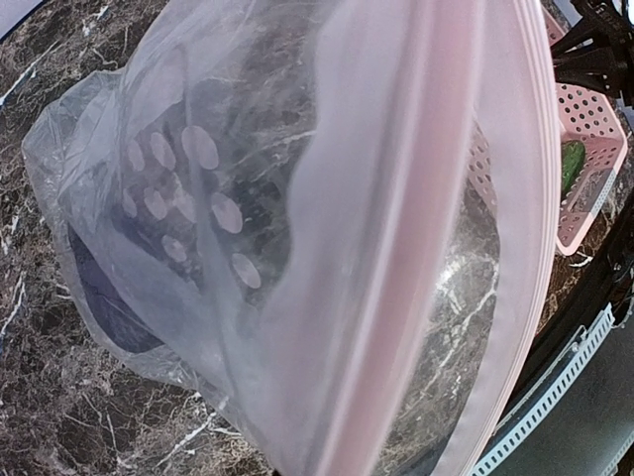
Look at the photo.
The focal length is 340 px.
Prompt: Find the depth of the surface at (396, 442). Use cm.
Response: 31.8

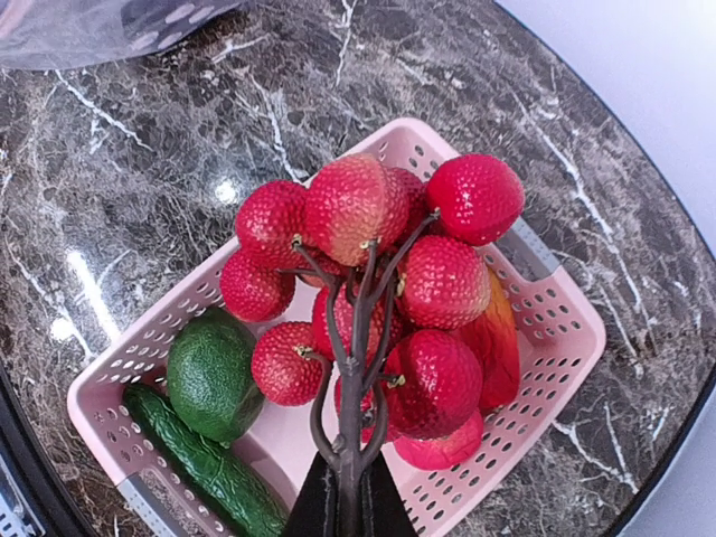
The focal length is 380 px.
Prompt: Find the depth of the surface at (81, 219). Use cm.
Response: 29.2

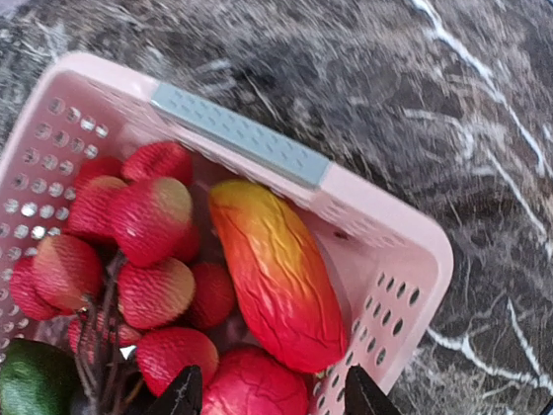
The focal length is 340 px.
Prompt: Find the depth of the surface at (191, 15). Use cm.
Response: 22.1

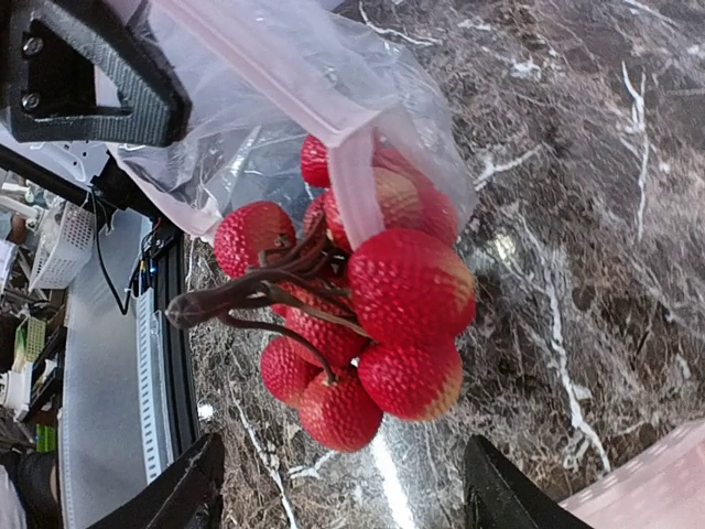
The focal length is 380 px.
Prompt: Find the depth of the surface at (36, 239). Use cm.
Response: 110.5

